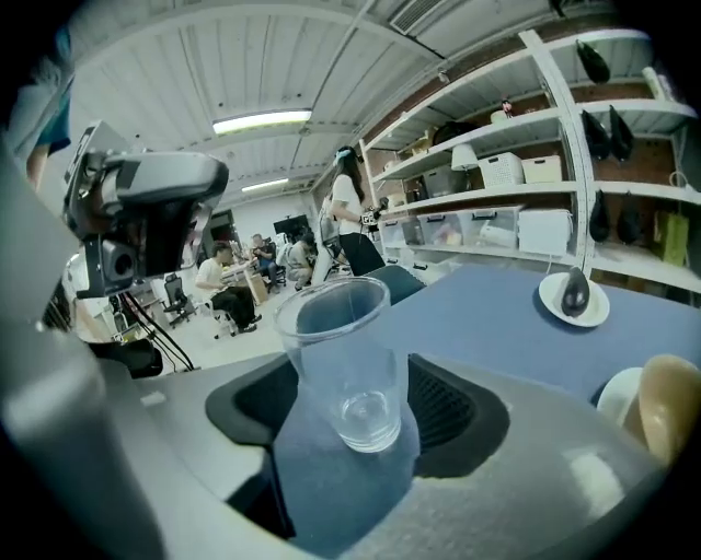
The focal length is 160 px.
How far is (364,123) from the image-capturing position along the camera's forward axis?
216.5 centimetres

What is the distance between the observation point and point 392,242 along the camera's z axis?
1954mm

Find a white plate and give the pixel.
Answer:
[621, 394]

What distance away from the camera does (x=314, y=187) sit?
489.2 centimetres

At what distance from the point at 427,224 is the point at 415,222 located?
0.165m

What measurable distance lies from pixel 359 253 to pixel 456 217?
2.617 ft

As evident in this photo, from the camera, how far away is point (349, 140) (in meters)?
2.741

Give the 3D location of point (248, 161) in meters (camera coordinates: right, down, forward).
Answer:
(-2.123, -2.382, 2.786)

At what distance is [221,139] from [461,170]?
3.100 m

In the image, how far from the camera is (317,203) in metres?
5.074

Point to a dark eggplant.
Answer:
[575,299]

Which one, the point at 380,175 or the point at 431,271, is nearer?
the point at 431,271

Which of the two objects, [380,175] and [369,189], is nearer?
[380,175]

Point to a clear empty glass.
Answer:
(345, 362)

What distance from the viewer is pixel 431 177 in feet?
3.887

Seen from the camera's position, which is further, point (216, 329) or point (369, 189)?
point (369, 189)

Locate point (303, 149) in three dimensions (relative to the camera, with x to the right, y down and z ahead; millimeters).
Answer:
(-982, -2738, 3071)

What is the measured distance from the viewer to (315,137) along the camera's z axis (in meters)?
2.696

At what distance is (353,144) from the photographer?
2.728 m

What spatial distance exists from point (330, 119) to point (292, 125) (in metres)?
0.645
